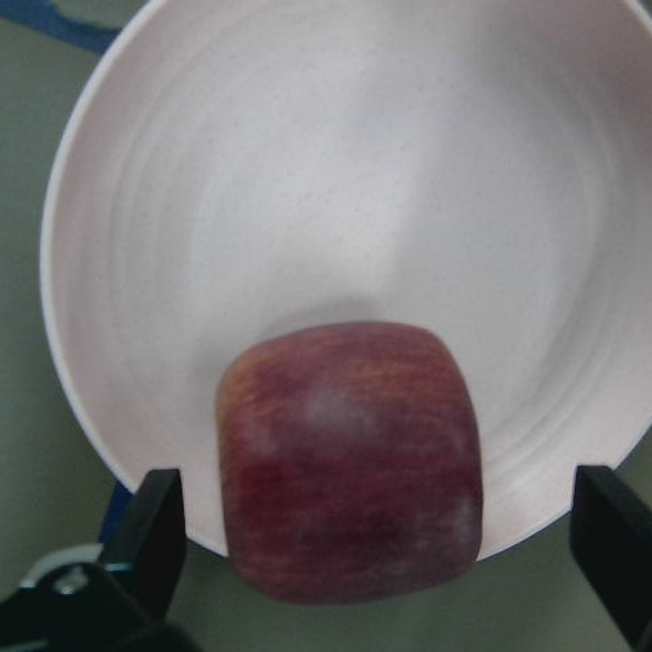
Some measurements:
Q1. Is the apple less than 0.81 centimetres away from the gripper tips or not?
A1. no

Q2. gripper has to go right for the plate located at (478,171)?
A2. yes

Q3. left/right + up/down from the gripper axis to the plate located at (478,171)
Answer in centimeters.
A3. 3.4 centimetres right and 7.7 centimetres up.

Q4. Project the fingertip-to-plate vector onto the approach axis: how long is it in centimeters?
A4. Roughly 6.1 centimetres.

